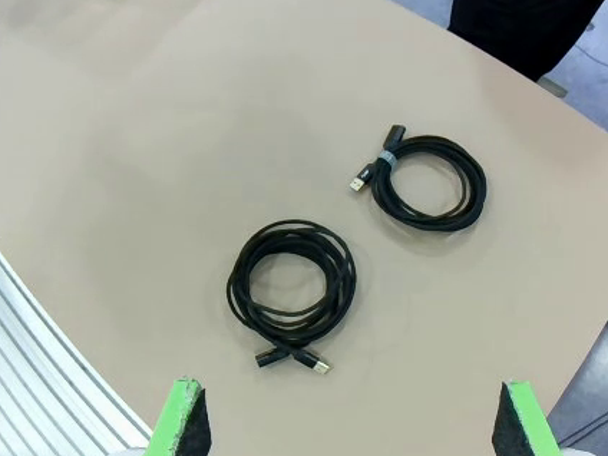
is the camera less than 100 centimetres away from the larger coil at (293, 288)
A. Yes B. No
A
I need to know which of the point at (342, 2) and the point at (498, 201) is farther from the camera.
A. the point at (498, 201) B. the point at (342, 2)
B
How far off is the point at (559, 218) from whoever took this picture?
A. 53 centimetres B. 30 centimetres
A
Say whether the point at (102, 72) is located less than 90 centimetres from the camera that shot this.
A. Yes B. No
A
